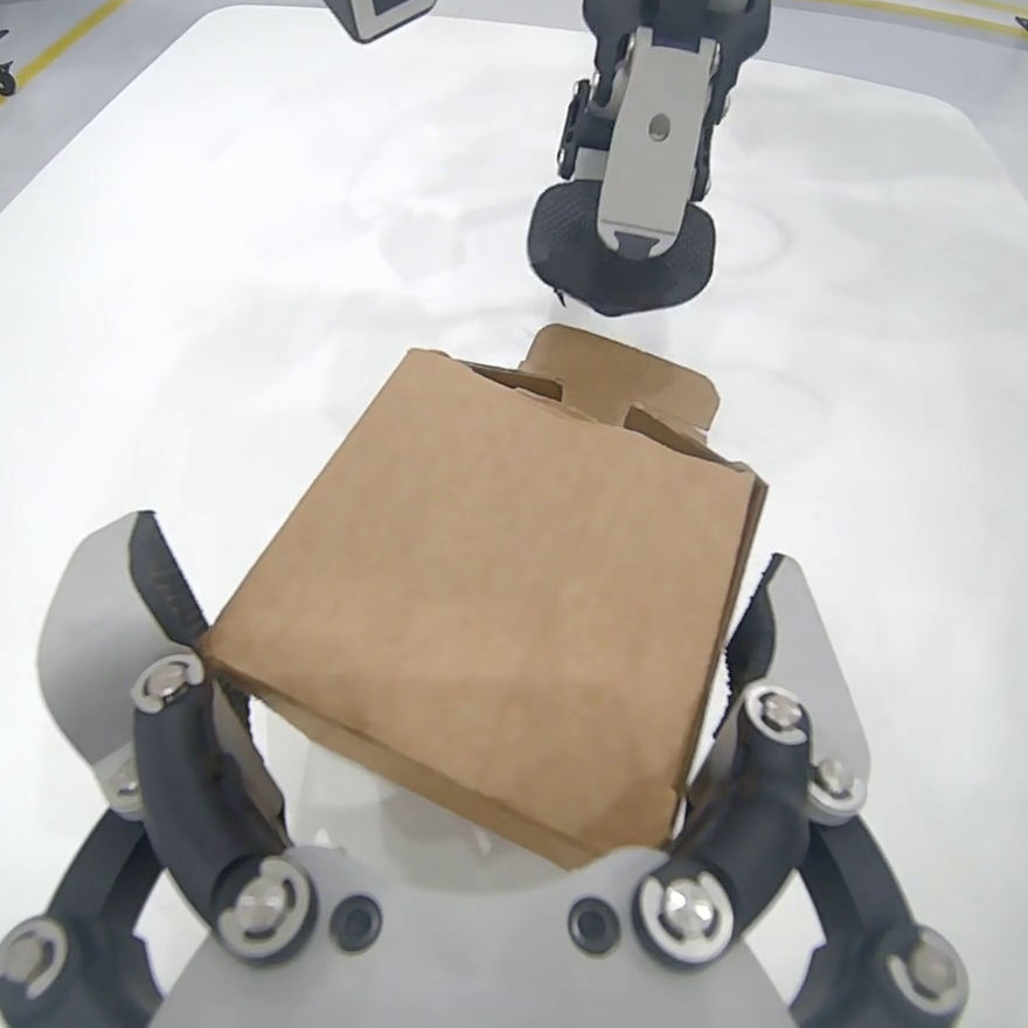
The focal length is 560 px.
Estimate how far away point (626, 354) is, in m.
0.217
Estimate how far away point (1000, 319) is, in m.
0.268
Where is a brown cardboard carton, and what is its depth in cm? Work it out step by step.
Position in the image: (495, 599)
Opposite edges: (326, 466), (715, 663)
Apparent size = √((715 − 326)² + (663 − 466)²) = 436 px
Real size ≈ 8.0 cm
Depth = focal length × real size ÷ apparent size = 560 × 8.0 ÷ 436 = 10.3 cm
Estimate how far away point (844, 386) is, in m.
0.239
